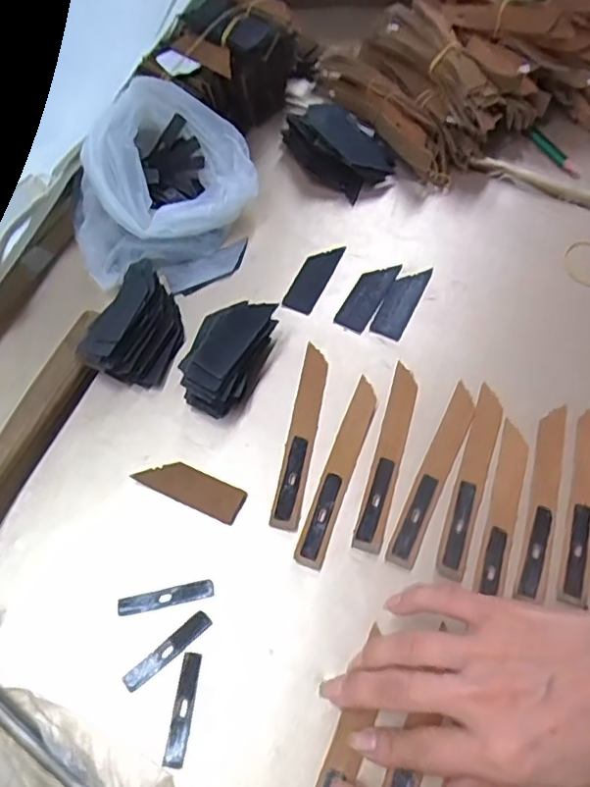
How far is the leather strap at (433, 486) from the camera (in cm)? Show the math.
Endpoints: (468, 391), (396, 565)
Real span ≈ 11.6 cm
Span in the image = √((468 − 396)² + (565 − 391)²) = 188 px
Focal length ≈ 600 px
Distance from the camera = focal length × real span ÷ span in the image = 600 × 11.6 ÷ 188 = 37.0 cm
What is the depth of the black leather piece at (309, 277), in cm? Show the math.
Endpoints: (341, 247), (302, 314)
Real span ≈ 5.7 cm
Span in the image = √((341 − 302)² + (314 − 247)²) = 78 px
Distance from the camera = focal length × real span ÷ span in the image = 600 × 5.7 ÷ 78 = 43.8 cm
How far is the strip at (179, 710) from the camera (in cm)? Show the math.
Endpoints: (195, 652), (171, 769)
Real span ≈ 6.2 cm
Span in the image = √((195 − 171)² + (769 − 652)²) = 119 px
Distance from the camera = focal length × real span ÷ span in the image = 600 × 6.2 ÷ 119 = 31.3 cm
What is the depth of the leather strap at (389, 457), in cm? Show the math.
Endpoints: (409, 370), (364, 550)
Real span ≈ 11.6 cm
Span in the image = √((409 − 364)² + (550 − 370)²) = 186 px
Distance from the camera = focal length × real span ÷ span in the image = 600 × 11.6 ÷ 186 = 37.4 cm
